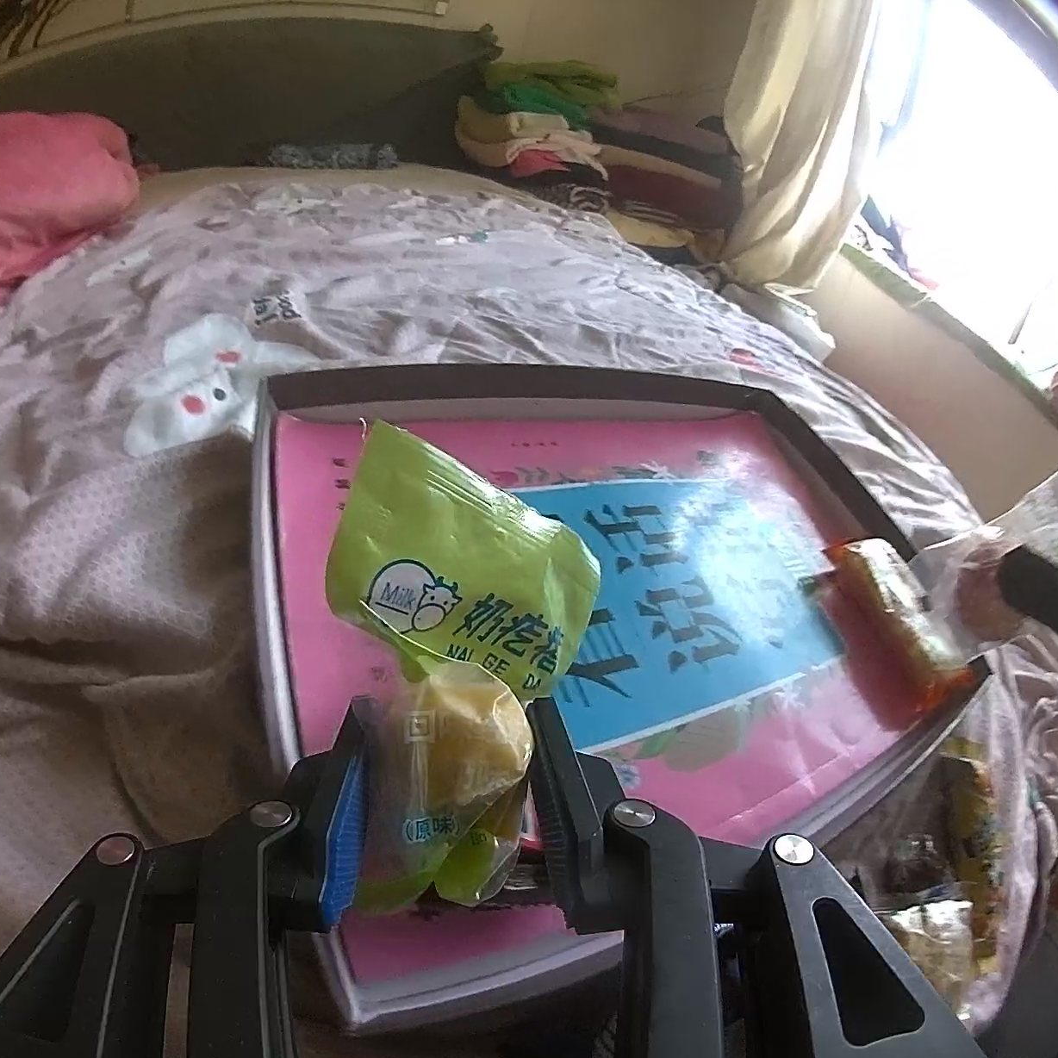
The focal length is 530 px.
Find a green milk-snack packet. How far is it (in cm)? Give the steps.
Position in the image: (471, 575)
Opposite edges: (425, 647), (497, 489)
Size in the image = √((497 − 425)² + (647 − 489)²) = 174 px
Real size ≈ 3.4 cm
Distance = focal length × real size / size in the image = 530 × 3.4 / 174 = 10.4 cm
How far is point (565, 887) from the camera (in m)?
0.070
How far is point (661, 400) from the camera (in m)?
0.275
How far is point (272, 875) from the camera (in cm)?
6.7
